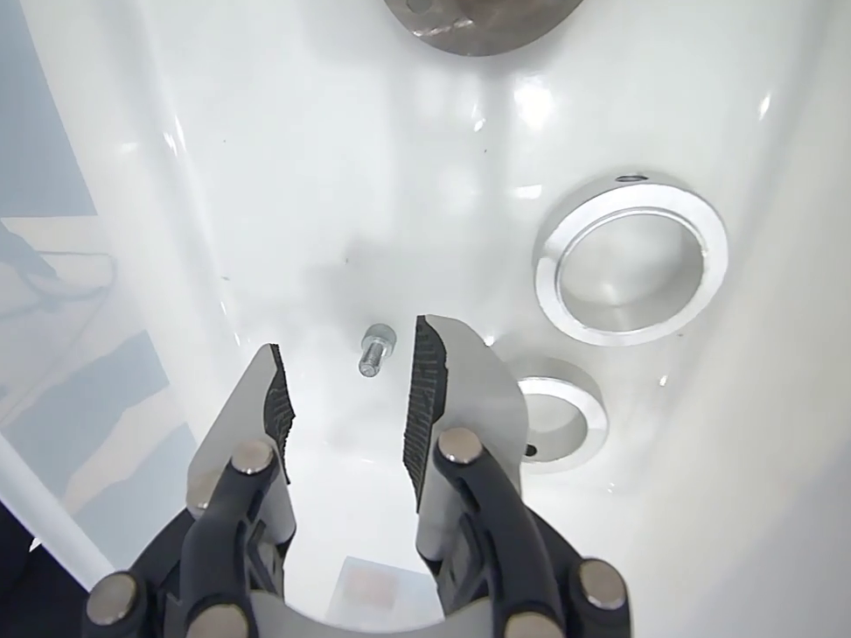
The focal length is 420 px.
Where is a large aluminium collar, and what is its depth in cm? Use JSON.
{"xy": [630, 256], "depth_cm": 12.2}
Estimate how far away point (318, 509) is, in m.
0.255
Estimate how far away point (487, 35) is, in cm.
9.6
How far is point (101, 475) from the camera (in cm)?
13.4
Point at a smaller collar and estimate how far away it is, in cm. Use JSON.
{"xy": [565, 418], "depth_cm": 16.4}
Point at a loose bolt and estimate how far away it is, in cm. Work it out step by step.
Location: (376, 349)
Edges: (362, 375), (387, 325)
Size in the image = sqrt((387 - 362)^2 + (375 - 325)^2) = 56 px
Real size: about 2.2 cm
Distance from the camera = focal length * real size / size in the image = 420 * 2.2 / 56 = 16.5 cm
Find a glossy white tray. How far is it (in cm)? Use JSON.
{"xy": [806, 346], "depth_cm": 12.5}
